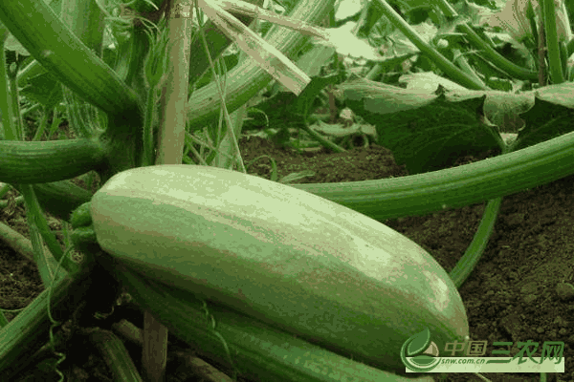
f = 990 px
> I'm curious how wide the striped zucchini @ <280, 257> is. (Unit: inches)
2.9
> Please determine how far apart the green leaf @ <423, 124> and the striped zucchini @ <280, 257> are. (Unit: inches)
14.9
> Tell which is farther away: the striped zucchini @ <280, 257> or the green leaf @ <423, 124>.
green leaf
